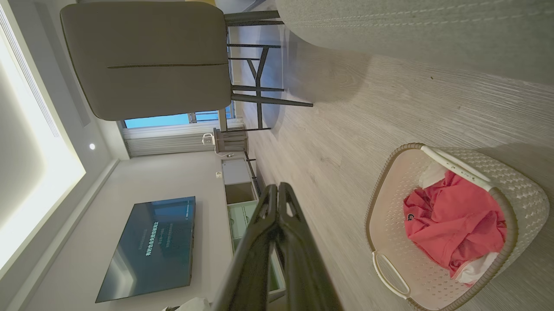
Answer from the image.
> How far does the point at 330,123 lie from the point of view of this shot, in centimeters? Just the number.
94.5
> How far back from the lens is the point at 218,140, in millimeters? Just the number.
3256
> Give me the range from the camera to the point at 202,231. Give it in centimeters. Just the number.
229.6
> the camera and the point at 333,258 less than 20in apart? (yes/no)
no
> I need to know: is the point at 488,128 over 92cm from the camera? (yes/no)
no
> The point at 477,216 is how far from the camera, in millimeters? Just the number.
339
